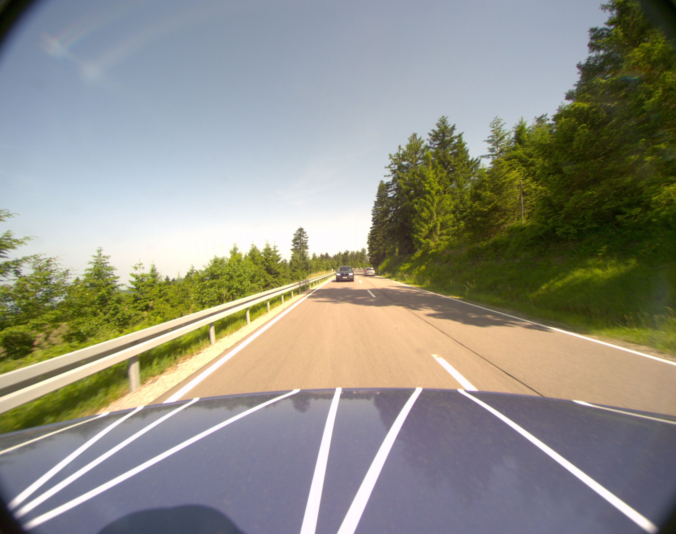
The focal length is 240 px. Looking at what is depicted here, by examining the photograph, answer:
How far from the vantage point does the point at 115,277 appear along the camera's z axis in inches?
853

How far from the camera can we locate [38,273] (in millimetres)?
8329

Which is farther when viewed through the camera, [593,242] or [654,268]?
[593,242]

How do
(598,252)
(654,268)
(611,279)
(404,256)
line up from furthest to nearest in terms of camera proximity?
(404,256) → (598,252) → (611,279) → (654,268)

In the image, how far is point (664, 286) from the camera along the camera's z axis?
640 cm

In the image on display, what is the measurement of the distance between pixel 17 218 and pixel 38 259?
1.46m

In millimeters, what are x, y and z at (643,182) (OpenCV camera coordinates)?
(10960, -3141, 8570)

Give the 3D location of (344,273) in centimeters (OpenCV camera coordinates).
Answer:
(61, 43, 2681)

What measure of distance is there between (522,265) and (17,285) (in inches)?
792

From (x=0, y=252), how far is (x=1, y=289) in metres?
1.17

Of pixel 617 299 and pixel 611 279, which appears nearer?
pixel 617 299

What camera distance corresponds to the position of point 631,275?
730 cm

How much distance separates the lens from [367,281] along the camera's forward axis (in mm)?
25373

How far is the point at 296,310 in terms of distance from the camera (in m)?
9.58

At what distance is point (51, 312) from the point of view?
28.3ft

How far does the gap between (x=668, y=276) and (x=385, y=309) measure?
7.87 meters

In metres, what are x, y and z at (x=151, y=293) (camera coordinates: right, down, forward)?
(-23.75, 3.00, 30.07)

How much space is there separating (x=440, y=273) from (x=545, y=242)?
31.6ft

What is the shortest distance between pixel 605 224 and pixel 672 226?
213cm

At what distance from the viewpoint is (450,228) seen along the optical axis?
26.6 meters

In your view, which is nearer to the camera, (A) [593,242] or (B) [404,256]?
(A) [593,242]

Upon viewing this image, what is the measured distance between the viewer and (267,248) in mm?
43317

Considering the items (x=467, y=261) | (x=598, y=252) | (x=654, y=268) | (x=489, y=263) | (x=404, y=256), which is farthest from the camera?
(x=404, y=256)
